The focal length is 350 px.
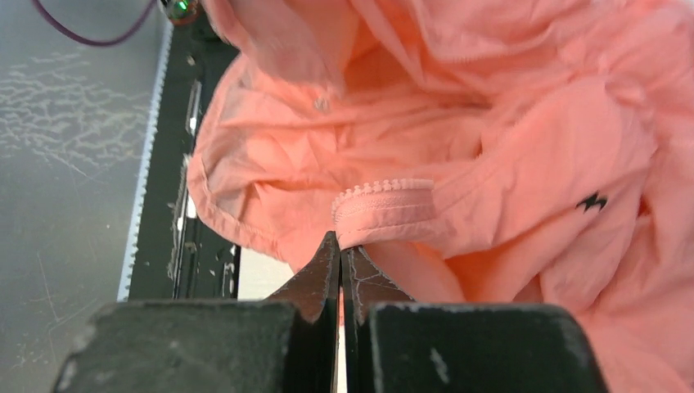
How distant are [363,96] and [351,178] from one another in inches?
3.10

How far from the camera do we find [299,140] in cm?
35.3

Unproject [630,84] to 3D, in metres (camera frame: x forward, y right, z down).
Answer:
(0.237, 0.193, -0.076)

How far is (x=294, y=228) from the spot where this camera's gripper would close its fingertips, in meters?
0.17

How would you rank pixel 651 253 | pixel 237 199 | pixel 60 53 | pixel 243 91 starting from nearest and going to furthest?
pixel 651 253
pixel 237 199
pixel 243 91
pixel 60 53

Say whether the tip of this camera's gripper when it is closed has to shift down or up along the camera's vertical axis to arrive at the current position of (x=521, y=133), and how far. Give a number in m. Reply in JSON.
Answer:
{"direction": "up", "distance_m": 0.061}

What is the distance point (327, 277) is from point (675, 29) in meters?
0.28

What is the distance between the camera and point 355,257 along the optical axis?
0.11m

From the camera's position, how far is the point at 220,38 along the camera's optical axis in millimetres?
428

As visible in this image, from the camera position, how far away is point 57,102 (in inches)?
18.09

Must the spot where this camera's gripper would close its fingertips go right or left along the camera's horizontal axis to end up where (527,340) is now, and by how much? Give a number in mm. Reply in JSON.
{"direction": "right", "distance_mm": 18}

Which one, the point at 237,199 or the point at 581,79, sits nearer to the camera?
the point at 581,79

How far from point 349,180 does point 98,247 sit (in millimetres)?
280

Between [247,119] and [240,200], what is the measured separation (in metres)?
0.08

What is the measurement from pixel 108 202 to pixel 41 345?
15.5cm

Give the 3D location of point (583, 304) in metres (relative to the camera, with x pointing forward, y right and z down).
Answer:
(0.230, 0.156, 0.070)

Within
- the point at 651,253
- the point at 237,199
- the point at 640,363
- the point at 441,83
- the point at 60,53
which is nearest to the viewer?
the point at 640,363

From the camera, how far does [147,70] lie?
44.2 centimetres

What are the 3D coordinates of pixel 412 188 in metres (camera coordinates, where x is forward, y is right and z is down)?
(0.131, 0.025, -0.003)

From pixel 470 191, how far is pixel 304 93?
8.05 inches

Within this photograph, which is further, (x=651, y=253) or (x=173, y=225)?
(x=173, y=225)

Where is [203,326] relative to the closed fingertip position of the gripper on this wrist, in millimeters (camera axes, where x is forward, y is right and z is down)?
(-117, -12, -5)

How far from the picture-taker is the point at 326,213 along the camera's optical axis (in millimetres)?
311

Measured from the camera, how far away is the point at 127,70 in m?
0.45

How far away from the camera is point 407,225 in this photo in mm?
130

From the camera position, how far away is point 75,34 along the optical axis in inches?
19.43
